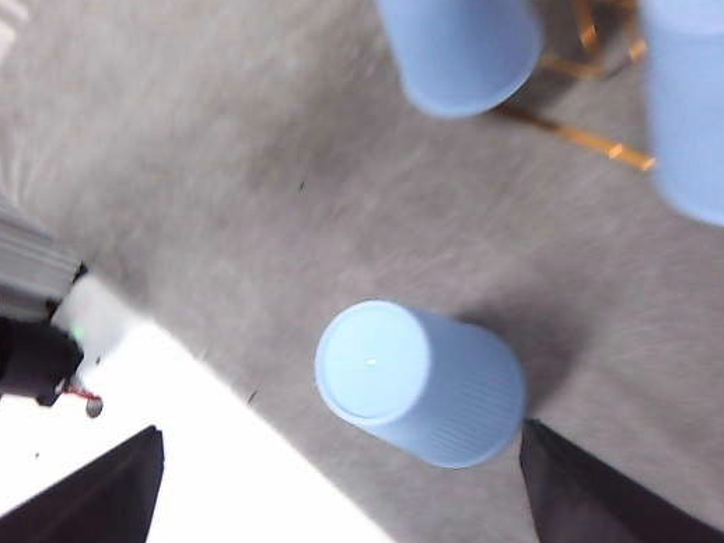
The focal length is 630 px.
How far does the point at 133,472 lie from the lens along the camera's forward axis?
0.104 metres

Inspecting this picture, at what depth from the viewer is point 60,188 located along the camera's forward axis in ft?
1.982

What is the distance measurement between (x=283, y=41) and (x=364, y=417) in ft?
1.183

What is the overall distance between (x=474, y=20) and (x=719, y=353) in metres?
0.201

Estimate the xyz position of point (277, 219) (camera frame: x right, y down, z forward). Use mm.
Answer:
(-62, -39, 468)

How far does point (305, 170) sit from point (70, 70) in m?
0.344

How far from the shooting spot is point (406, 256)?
40.8 cm

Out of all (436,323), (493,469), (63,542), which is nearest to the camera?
(63,542)

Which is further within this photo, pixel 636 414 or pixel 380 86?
pixel 380 86

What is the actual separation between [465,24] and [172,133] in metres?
0.321

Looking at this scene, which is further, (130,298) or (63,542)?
(130,298)

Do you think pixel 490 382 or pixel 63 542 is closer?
pixel 63 542

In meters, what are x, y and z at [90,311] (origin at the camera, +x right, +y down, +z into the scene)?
(-0.233, 0.034, 0.534)

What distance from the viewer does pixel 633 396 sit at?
324 mm

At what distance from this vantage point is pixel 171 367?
474 millimetres

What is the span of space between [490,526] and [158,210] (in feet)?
1.186

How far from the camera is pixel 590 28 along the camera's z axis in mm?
398

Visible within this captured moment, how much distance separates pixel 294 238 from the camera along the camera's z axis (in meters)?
0.455

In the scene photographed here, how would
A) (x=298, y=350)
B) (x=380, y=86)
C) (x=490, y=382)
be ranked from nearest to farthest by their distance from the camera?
(x=490, y=382)
(x=298, y=350)
(x=380, y=86)

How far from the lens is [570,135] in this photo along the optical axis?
38.2cm

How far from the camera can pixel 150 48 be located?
0.601 m

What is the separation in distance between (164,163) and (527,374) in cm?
35.9

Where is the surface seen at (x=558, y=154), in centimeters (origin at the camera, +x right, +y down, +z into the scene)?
(11.6, -6.9, 38.2)
